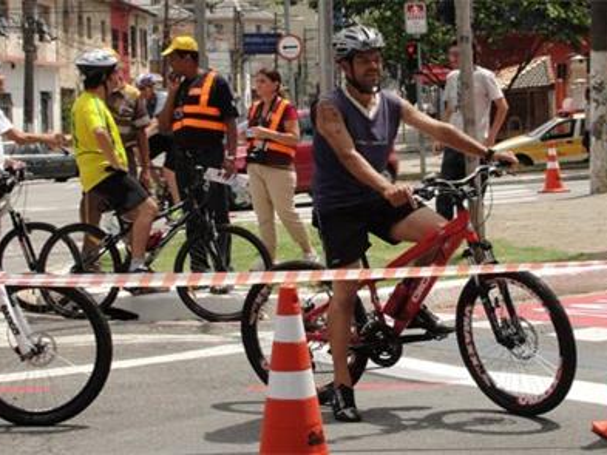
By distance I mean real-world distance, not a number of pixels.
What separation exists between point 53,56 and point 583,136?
31543 millimetres

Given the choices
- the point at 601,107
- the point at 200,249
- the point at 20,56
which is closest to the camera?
the point at 200,249

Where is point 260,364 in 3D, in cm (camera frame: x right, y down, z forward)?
(-22, 70, 695)

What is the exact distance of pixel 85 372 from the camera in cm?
629

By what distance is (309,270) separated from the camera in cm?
676

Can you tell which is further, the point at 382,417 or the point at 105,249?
the point at 105,249

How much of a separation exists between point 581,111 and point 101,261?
89.3 ft

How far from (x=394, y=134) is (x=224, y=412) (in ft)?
5.06

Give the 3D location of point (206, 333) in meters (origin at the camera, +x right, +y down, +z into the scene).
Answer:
(-0.63, 0.69, 8.97)

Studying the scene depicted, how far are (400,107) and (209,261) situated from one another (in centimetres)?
338

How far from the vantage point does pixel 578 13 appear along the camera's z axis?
124 ft

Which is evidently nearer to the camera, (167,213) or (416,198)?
(416,198)

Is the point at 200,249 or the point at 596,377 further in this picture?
the point at 200,249

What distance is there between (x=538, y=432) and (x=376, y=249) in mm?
6794

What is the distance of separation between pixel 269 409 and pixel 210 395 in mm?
1894

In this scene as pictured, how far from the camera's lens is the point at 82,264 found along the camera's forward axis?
9680 mm

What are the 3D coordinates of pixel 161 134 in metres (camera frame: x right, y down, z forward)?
(-1.14, -0.75, 11.10)

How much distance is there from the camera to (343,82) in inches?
256

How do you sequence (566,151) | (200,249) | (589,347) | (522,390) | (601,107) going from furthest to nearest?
1. (566,151)
2. (601,107)
3. (200,249)
4. (589,347)
5. (522,390)

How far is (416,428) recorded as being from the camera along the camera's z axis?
597cm

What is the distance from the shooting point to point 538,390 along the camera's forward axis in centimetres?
600

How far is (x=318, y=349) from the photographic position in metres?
6.72

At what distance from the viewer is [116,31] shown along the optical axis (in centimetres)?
6827
